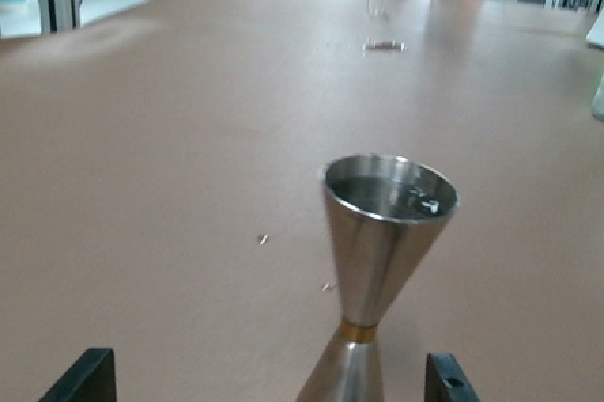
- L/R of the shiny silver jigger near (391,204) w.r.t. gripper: Right.
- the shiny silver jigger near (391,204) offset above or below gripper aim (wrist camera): Up 4.9cm.
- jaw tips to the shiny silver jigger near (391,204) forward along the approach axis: 4.4cm.
